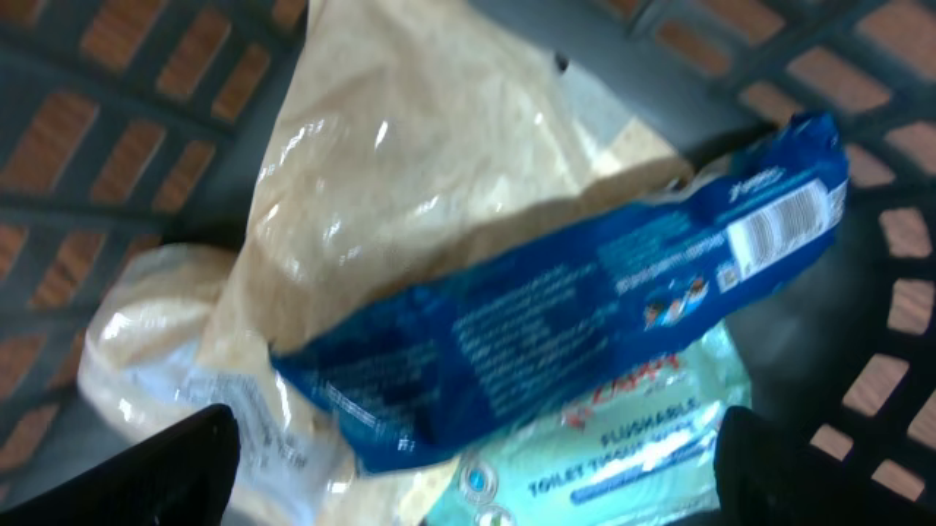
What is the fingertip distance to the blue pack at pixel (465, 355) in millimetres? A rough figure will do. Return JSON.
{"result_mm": 41}
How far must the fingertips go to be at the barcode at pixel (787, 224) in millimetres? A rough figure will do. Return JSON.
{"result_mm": 117}
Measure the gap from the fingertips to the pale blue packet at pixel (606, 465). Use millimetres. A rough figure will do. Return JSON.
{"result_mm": 86}
